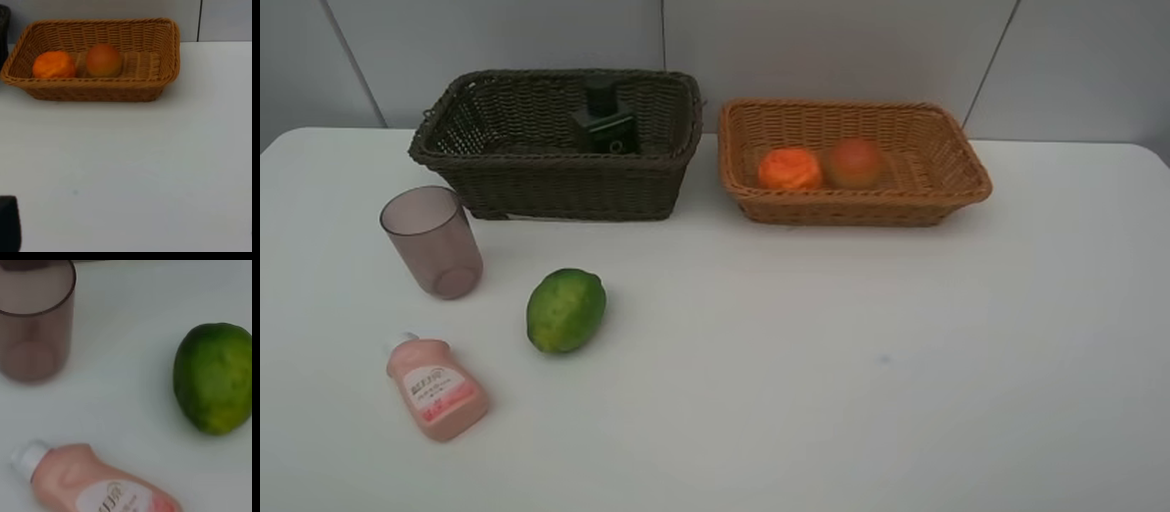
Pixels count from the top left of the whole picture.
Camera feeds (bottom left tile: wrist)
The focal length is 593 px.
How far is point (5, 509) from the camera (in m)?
0.408
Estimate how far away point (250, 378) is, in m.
0.409
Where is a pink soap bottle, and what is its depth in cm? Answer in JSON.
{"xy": [98, 503], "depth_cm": 37.9}
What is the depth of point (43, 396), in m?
0.457
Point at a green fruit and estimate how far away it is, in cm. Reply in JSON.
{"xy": [218, 377], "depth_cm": 40.7}
